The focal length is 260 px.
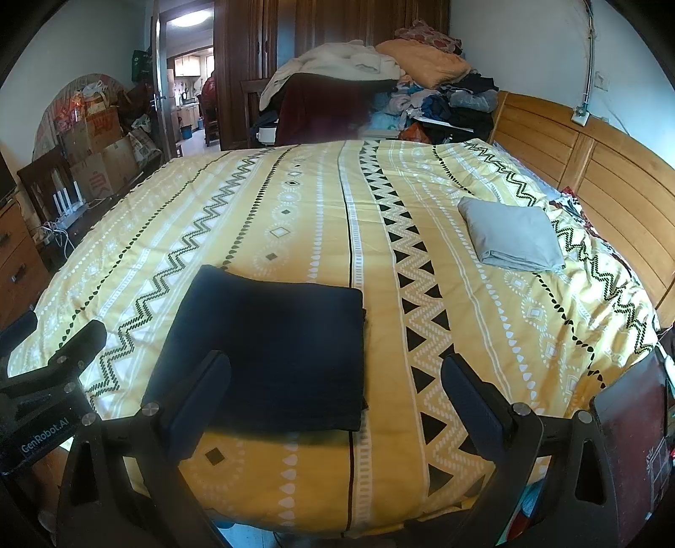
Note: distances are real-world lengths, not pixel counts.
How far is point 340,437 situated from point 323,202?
640mm

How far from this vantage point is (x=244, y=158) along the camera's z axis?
3.609 feet

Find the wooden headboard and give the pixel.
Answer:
(591, 169)

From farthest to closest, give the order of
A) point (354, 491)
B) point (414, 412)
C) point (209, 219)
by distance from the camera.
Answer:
point (209, 219) → point (414, 412) → point (354, 491)

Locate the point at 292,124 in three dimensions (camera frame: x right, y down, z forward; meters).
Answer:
(-0.277, -1.022, 1.428)

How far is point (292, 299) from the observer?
41.1 centimetres

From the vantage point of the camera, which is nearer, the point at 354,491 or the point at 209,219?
the point at 354,491

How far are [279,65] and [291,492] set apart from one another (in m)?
2.475

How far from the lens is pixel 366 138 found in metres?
1.499

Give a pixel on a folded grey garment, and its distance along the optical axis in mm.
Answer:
(511, 238), 644 mm

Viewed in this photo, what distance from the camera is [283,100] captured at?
1.378 m

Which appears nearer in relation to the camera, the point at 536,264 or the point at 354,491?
the point at 354,491

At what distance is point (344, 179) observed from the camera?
2.969 ft

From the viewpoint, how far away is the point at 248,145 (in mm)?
1802

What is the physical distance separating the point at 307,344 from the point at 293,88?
1.671 meters

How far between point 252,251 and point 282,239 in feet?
0.260

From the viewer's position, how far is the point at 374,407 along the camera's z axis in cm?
32.4

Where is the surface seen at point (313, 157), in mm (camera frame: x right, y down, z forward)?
(-105, -575, 1092)

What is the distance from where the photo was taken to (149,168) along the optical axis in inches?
62.52
